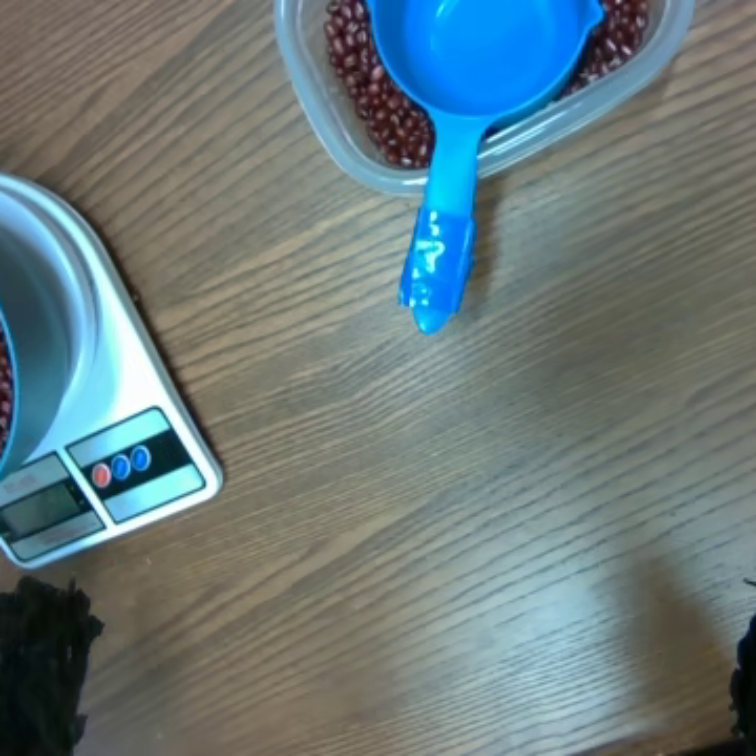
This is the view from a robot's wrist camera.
> Side of the small blue plastic scoop at pixel (479,55) with respect to the end effector: left or right?
Easy: right.
> you need to point at the small blue plastic scoop at pixel (479,55) - up or down in your camera picture?
Should be up.
> Robot self-check: advance 550 mm in gripper direction; still short of the small blue plastic scoop at pixel (479,55)?
no
